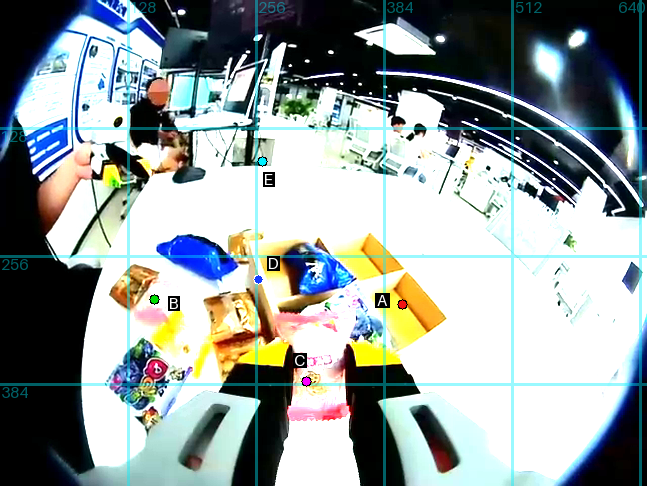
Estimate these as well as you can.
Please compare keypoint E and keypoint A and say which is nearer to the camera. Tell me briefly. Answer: Keypoint A.
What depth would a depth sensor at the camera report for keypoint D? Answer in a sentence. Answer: The camera is 23.4 cm from keypoint D.
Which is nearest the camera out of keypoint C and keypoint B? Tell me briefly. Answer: keypoint C
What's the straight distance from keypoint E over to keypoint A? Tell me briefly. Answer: Close to 218.5 cm.
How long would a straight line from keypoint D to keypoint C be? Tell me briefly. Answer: 15.9 cm or so.
